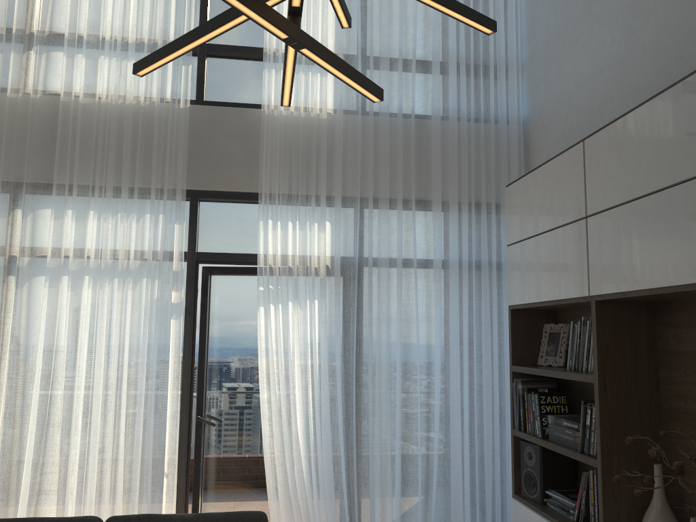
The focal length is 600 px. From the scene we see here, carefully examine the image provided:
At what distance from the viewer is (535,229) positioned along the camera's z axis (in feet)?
11.5

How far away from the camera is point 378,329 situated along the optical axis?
4.13 m

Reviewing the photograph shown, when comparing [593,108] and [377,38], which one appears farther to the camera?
[377,38]

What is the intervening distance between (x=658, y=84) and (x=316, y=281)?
2.34m

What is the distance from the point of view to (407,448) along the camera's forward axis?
403cm

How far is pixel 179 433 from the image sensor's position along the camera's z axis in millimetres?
4044

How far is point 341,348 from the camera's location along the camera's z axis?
4.13 m

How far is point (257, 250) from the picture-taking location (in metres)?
4.06

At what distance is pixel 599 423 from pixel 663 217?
40.8 inches

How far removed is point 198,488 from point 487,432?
6.70 ft

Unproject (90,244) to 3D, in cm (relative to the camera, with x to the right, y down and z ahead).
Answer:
(-173, -11, 403)

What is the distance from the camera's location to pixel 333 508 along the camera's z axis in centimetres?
382

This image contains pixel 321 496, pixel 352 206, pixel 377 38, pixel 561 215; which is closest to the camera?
pixel 561 215

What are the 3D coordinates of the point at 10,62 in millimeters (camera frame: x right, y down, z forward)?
(-2228, -1313, 3980)

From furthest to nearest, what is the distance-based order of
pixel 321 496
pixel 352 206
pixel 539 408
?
pixel 352 206
pixel 321 496
pixel 539 408

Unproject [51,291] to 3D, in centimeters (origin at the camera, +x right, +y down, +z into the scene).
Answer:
(-188, 20, 382)

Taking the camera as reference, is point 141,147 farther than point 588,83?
Yes

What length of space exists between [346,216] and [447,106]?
1107 millimetres

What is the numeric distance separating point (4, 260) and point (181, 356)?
4.14 feet

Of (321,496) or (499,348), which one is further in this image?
(499,348)

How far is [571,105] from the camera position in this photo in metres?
3.83

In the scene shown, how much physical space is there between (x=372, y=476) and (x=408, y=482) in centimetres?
25

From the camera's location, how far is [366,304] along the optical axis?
13.5 feet
